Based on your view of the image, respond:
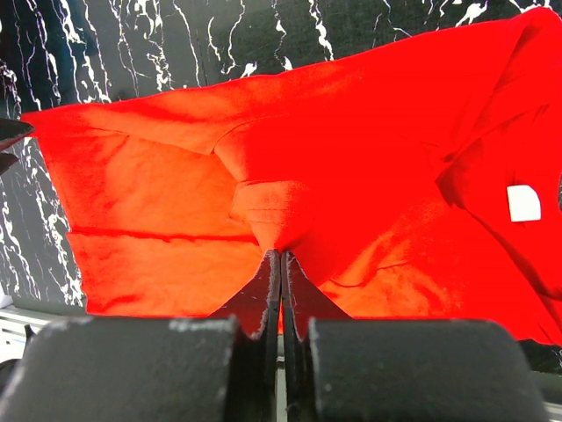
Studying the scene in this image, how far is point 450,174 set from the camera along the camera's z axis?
0.266m

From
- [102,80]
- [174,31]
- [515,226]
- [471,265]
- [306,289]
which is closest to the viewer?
[306,289]

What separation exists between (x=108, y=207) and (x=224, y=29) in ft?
0.938

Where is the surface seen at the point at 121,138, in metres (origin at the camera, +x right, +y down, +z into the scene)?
(-0.204, -0.095, 0.427)

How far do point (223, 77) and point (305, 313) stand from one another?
0.315 meters

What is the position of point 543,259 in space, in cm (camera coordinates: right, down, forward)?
(19.2, 3.3, 25.1)

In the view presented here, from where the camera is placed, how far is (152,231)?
0.443 meters

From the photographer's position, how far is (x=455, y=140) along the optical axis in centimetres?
25.7

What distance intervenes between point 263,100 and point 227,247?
0.544 feet

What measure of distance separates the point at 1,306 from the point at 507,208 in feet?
2.935

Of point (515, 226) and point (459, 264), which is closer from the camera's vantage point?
point (515, 226)

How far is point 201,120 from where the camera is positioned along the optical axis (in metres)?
0.358

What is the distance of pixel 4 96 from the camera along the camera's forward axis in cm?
51.9

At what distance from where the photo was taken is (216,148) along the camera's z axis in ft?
1.158

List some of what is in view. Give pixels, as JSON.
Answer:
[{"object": "red shirt", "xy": [281, 237]}]

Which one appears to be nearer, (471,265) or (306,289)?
(306,289)

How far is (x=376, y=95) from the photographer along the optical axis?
275mm

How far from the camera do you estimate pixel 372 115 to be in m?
0.281
